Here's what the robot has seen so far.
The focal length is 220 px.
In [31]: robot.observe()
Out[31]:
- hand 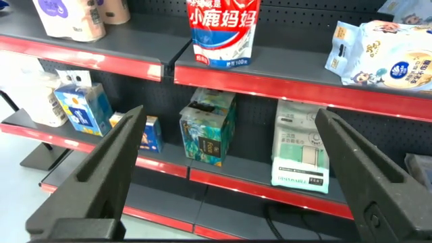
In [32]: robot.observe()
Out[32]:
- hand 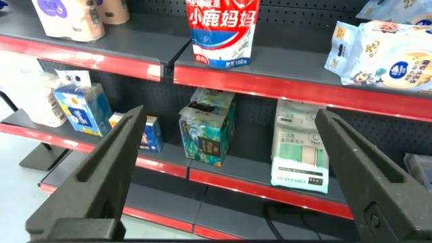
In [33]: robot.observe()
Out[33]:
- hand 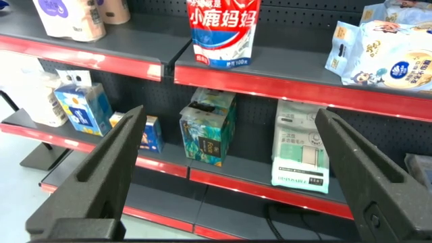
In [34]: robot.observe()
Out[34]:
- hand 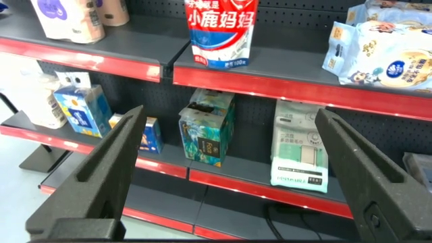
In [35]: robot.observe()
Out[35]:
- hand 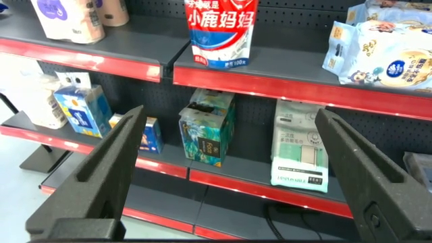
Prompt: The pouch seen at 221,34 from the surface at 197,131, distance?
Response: Around 31.0 cm

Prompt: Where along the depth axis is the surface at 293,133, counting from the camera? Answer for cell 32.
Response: Around 73.7 cm

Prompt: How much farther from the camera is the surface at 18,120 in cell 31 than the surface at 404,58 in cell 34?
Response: 49.4 cm

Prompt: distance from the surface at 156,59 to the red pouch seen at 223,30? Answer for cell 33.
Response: Around 16.0 cm

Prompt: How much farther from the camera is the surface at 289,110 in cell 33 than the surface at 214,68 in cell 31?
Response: 30.6 cm

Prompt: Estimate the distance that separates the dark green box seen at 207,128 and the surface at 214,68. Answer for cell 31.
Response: Around 21.3 cm

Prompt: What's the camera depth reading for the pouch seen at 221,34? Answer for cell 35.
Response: Around 44.7 cm

